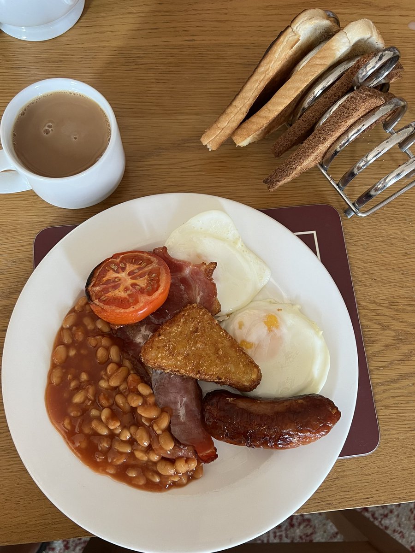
- The fried egg at (281, 348) is how far from the camera?
- 17.1 inches
- Distance of the burgundy placemat from the lens?
- 19.1 inches
- Compare the depth of the point at (339, 273) and the point at (167, 350); which is closer to the camera?
- The point at (167, 350)
- Camera-to-toast slice at (306, 77) range?
- 16.5 inches
- Quick one: depth of the sausage?
- 15.9 inches
- What's the depth to the point at (336, 318)?
- 17.5 inches
- Is the point at (261, 297) nearer than 30 inches to the camera or not? Return a boolean.
- True
- how far away is the sausage at (268, 420) from the toast slice at (306, 77)
- 9.6 inches
